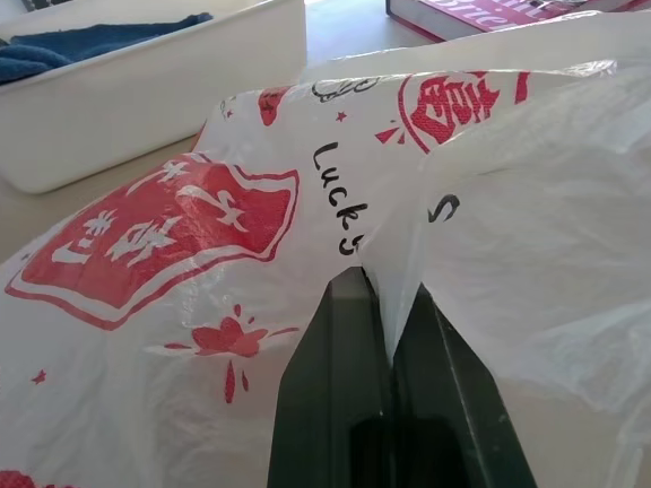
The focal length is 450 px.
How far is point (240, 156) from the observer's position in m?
0.157

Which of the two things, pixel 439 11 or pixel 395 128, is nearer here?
pixel 395 128

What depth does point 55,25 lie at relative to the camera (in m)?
0.368

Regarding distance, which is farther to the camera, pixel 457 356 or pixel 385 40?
pixel 385 40

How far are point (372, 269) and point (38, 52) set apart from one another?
331 millimetres

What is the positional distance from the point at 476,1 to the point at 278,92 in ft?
1.297

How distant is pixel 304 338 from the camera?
69 millimetres

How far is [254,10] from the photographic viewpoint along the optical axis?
0.315m

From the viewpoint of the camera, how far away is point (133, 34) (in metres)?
0.361

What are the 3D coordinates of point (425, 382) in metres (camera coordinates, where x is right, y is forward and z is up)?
(0.014, 0.061, -0.019)

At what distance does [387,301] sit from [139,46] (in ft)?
0.970

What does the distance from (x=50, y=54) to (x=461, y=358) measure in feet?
1.164

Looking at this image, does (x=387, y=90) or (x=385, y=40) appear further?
(x=385, y=40)

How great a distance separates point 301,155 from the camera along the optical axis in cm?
13.6

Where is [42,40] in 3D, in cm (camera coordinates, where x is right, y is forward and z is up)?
(-21.6, 33.9, 15.6)

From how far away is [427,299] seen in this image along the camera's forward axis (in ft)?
0.237

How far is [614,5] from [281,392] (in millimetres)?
536

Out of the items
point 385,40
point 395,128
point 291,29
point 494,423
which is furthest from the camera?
point 385,40

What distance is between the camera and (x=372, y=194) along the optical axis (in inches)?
4.45

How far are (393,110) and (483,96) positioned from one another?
2.3cm

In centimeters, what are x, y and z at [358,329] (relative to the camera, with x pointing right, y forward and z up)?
(0.5, 6.7, -1.3)

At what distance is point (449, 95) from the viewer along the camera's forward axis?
10.6cm

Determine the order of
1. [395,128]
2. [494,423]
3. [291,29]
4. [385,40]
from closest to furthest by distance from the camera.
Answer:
[494,423] → [395,128] → [291,29] → [385,40]
